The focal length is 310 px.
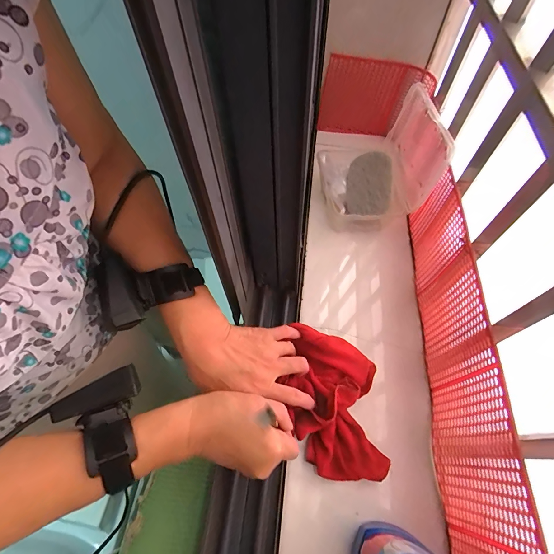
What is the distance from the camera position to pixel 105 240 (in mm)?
308

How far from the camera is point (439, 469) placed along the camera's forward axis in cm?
37.3

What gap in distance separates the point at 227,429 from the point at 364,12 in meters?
0.827

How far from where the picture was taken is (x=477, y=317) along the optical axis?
34.6 cm

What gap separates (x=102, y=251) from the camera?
303 millimetres

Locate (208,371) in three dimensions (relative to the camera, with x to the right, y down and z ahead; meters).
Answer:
(-0.071, 0.098, 0.316)

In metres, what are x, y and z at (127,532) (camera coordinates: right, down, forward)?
(-0.188, 0.322, 0.385)

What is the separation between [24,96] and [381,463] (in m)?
0.469

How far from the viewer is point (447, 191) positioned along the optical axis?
46.4cm

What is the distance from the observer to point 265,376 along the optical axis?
1.104 ft

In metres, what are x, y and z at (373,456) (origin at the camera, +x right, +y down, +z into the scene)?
(0.118, 0.219, 0.374)

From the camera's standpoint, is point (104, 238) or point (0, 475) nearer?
point (0, 475)

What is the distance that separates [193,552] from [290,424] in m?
0.208

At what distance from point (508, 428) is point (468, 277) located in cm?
17.1

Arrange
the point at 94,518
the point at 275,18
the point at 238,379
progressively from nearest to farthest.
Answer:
the point at 275,18 → the point at 238,379 → the point at 94,518

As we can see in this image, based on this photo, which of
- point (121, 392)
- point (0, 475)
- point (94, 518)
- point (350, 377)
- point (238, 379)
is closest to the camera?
point (0, 475)

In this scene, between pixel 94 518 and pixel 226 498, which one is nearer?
pixel 226 498

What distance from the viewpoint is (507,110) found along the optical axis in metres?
0.360

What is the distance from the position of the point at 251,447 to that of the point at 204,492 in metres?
0.180

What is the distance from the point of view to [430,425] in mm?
416

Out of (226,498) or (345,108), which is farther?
(345,108)

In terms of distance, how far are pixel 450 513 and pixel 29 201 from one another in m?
0.500

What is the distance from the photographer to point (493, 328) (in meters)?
0.323
